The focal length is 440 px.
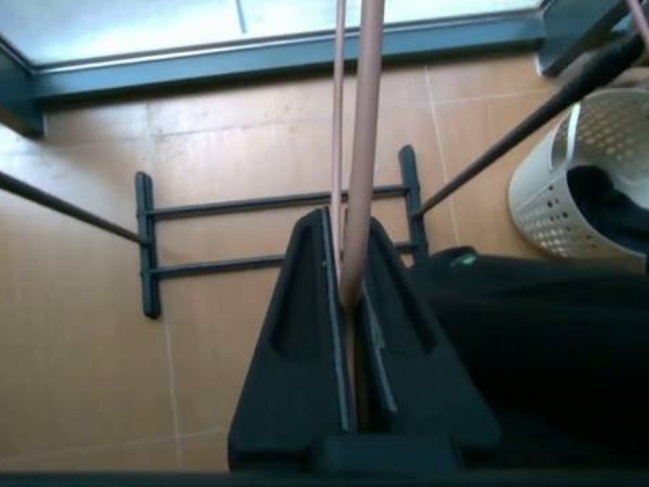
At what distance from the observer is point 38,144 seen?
4.097 feet

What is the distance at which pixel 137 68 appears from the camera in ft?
4.09

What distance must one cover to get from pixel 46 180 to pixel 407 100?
1085 millimetres

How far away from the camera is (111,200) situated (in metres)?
1.23

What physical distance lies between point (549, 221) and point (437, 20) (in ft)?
2.28

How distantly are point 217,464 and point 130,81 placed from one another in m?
1.08

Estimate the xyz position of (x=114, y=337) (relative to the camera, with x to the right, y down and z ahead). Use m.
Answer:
(-0.576, 0.257, 1.178)

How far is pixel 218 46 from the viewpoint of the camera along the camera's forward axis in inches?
50.06

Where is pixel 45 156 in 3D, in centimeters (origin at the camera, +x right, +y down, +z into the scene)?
(-81.5, -25.5, 124.5)

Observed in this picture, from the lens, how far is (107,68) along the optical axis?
48.91 inches

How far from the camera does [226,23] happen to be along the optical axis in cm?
124.6

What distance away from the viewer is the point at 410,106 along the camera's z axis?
1.34m

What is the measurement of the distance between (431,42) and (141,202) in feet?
3.16

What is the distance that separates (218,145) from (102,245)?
43.6 cm

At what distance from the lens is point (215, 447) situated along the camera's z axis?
114.2 cm

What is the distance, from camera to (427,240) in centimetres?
127.0

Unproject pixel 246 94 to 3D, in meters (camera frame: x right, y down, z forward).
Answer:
(-0.234, -0.447, 1.310)

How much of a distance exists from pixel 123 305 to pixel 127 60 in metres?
0.70
